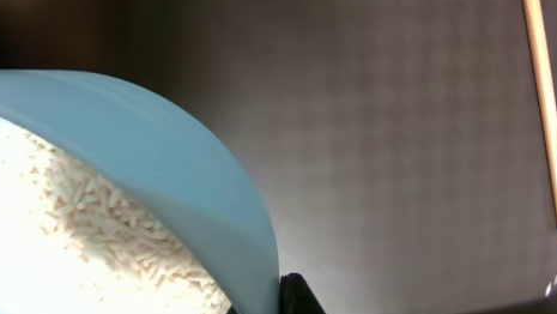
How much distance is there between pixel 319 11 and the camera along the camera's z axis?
0.668 ft

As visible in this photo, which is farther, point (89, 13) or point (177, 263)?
point (89, 13)

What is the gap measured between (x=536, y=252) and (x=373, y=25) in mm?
187

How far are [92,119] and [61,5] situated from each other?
143 millimetres

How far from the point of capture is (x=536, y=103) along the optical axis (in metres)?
0.238

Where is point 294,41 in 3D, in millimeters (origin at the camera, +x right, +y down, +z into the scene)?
(8, -61, 204)

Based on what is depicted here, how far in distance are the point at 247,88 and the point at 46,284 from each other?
127mm

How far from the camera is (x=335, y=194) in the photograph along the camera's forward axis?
226 mm

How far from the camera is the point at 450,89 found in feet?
0.741

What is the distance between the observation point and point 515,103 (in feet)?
0.772

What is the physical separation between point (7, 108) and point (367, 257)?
213mm

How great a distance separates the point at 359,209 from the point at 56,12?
0.189 m

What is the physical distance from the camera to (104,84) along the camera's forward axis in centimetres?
9.4

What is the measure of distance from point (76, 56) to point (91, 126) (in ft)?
0.457

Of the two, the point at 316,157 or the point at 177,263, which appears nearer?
the point at 177,263

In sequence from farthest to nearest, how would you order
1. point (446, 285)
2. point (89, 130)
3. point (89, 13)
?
point (446, 285), point (89, 13), point (89, 130)

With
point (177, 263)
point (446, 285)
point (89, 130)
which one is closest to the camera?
point (89, 130)

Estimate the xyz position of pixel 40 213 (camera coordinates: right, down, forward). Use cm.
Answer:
(-7.0, 1.7, 11.2)

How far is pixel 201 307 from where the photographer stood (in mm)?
123

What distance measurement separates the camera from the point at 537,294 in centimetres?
26.7

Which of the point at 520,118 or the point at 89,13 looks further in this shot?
the point at 520,118

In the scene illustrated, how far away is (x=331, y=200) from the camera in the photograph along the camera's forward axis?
8.90 inches

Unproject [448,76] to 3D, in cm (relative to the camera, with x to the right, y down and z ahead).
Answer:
(9.7, -4.6, 22.4)
